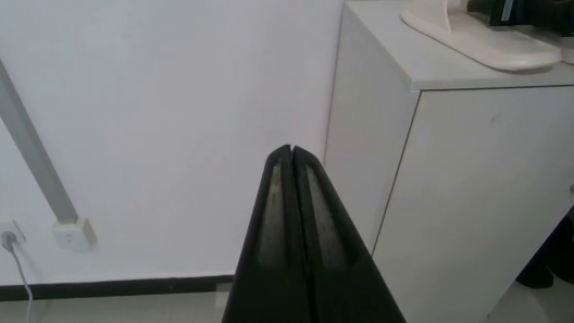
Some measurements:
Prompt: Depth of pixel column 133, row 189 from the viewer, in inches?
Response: 26.3in

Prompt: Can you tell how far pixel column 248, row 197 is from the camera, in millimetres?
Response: 705mm

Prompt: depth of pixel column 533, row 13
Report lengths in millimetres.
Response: 346mm

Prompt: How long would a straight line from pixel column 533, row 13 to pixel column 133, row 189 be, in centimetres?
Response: 64.2cm

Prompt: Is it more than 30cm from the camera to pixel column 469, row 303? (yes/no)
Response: Yes

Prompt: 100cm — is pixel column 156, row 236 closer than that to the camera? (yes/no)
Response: Yes

